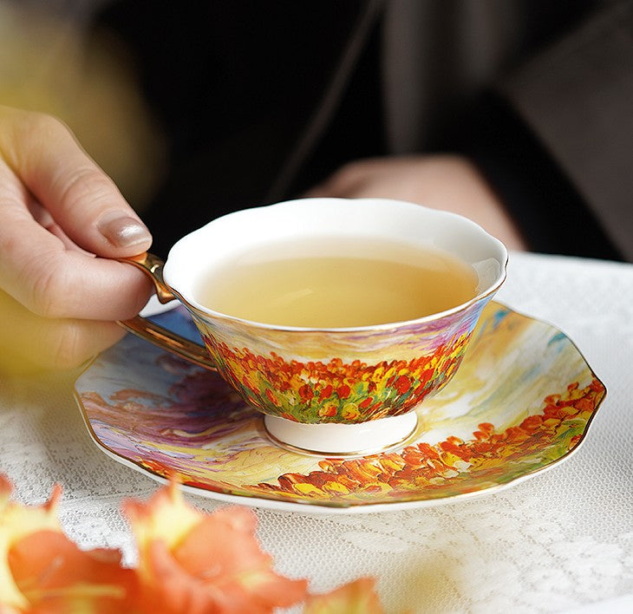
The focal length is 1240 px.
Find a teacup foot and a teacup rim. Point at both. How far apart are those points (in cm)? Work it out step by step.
Teacup foot: at (342, 435), depth ≈ 36.6 cm
Teacup rim: at (365, 327), depth ≈ 33.3 cm
Gap across the image ≈ 3.3 cm
Depth gap = 36.6 - 33.3 = 3.3 cm
Total distance = sqrt(gap across the image^2 + depth gap^2) = sqrt(3.3^2 + 3.3^2) = 4.7 cm
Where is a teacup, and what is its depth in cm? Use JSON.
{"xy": [329, 360], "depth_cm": 34.4}
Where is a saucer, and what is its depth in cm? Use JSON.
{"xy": [430, 467], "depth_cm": 35.7}
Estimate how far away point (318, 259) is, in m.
0.41
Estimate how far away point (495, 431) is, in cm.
37.5
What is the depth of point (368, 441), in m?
0.37
